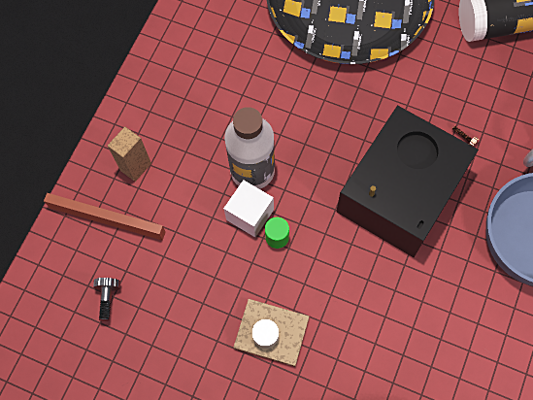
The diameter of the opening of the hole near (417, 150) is 4.5 cm.
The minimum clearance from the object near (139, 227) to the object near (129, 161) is 4.8 cm.
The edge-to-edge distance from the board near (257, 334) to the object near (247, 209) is 7.3 cm.
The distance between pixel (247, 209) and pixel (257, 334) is 13.6 cm.
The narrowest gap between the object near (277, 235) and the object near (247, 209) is 0.8 cm.
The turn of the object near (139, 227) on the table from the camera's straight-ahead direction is 70°.
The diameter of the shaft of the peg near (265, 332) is 2.8 cm.
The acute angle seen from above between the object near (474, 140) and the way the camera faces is 44°.
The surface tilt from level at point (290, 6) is 20°.
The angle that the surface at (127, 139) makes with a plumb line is 90°.
